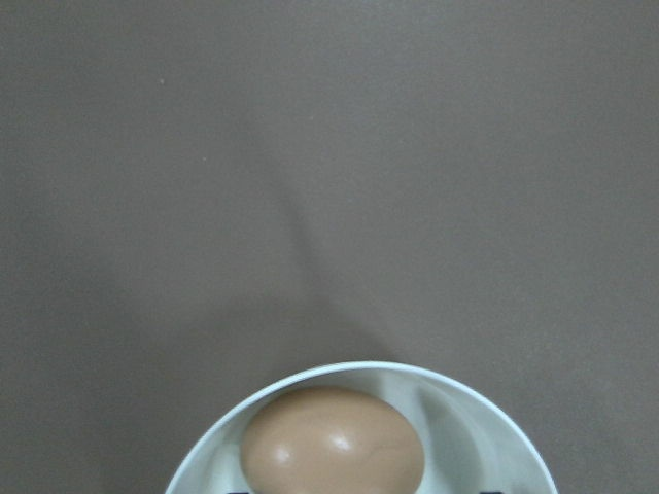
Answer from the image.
what is distance of the spot at (619, 272) to the camera
[A] 188 mm
[B] 378 mm

[A] 188 mm

Depth of the spot at (513, 392) from the viewer?
[A] 381 mm
[B] 186 mm

[B] 186 mm

The spot at (625, 243): more than 280 mm from the lens or not?
[A] Yes
[B] No

[B] No

Between the spot at (141, 76) and the spot at (625, 243), how far is it?
[A] 854 mm
[B] 196 mm
[C] 409 mm

[B] 196 mm

Quick one: depth of the spot at (244, 46)?
[A] 178 mm
[B] 341 mm
[C] 93 mm

[A] 178 mm

